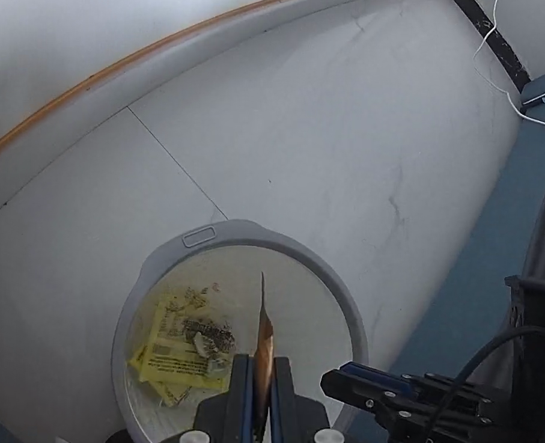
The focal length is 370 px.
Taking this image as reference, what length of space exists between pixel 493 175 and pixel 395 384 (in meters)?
0.843

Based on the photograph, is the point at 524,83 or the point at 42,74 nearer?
the point at 42,74

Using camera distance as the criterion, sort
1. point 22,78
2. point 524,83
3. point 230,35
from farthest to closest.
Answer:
point 524,83 → point 230,35 → point 22,78

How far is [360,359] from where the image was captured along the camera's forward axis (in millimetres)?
283

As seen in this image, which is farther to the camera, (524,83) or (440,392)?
(524,83)

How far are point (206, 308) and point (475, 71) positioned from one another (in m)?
1.075

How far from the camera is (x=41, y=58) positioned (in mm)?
257

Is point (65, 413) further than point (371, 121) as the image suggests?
No

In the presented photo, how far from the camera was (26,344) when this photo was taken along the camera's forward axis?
1.207 feet

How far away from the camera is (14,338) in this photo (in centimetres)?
36.3

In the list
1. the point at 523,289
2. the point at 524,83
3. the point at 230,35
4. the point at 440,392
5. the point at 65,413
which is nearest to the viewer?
the point at 523,289

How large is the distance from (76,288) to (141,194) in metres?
0.151

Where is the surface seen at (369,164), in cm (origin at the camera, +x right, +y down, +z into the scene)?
(17.5, -10.6, 65.5)

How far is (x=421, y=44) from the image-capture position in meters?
0.863

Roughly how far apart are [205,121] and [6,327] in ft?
1.320

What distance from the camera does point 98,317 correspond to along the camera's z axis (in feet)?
1.363

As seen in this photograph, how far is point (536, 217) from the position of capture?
1.759ft

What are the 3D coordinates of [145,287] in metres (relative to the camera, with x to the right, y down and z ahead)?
(-0.084, 0.042, 0.232)

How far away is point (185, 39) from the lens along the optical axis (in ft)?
1.403

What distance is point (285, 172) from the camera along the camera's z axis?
57.7 cm

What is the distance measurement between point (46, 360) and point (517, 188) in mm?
909

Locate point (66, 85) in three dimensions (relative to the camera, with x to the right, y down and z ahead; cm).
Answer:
(-20.9, -15.0, 32.4)

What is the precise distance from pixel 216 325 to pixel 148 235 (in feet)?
0.489
